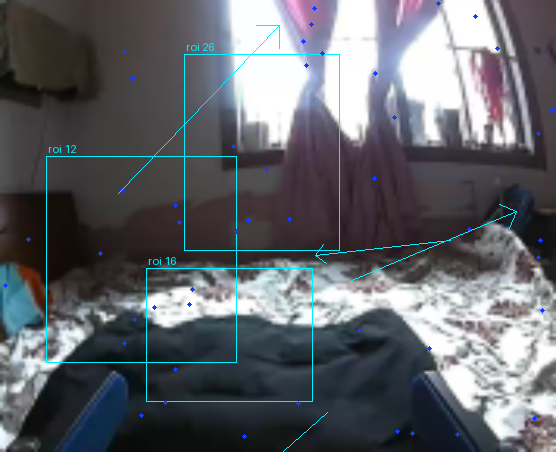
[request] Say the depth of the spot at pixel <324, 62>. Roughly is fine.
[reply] 1.5 meters.
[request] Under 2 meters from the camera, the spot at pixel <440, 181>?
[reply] Yes.
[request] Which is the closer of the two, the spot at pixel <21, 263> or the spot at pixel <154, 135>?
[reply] The spot at pixel <21, 263>.
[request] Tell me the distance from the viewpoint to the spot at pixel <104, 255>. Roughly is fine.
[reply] 1.7 meters.
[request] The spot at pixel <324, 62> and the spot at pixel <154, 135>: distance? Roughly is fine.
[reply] 0.9 meters.
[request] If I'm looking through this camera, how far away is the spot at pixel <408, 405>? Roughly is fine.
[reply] 0.3 meters.
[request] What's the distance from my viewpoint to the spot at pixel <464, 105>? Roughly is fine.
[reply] 1.5 meters.
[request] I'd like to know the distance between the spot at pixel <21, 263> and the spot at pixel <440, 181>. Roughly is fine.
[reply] 1.9 meters.
